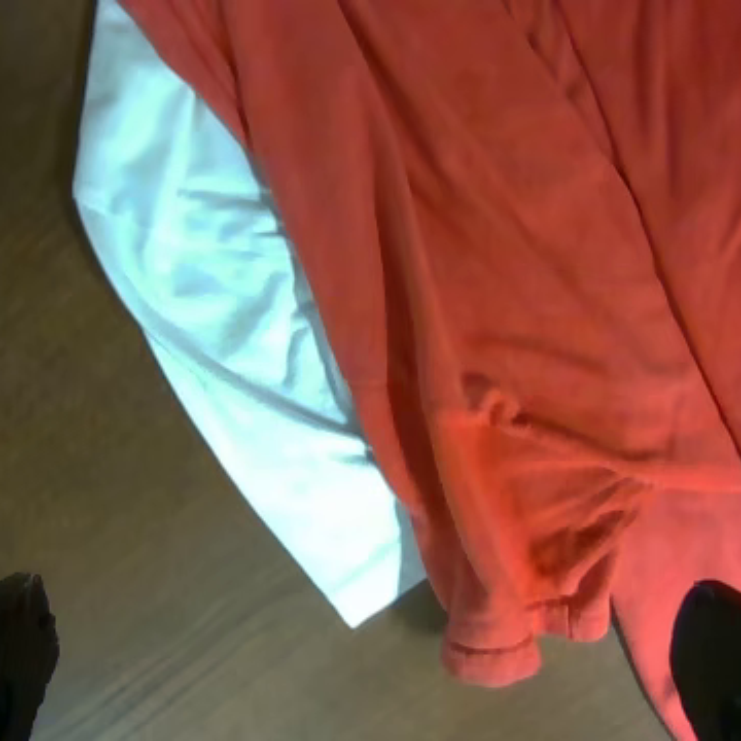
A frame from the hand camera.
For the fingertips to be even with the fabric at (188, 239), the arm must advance 7.4 in.
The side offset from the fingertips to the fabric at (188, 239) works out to 2.7 in to the left.
